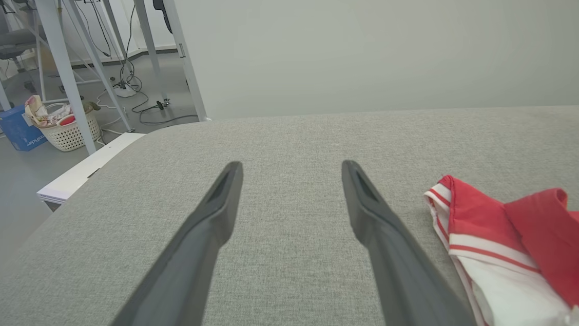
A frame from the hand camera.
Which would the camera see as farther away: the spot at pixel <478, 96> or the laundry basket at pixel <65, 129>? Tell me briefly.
I'd go with the laundry basket at pixel <65, 129>.

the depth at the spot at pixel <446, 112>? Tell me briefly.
Close to 42.1 centimeters.

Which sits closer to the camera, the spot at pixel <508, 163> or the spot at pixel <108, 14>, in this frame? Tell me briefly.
The spot at pixel <508, 163> sits closer.

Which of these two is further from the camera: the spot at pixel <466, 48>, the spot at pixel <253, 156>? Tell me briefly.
The spot at pixel <466, 48> is the farther one.

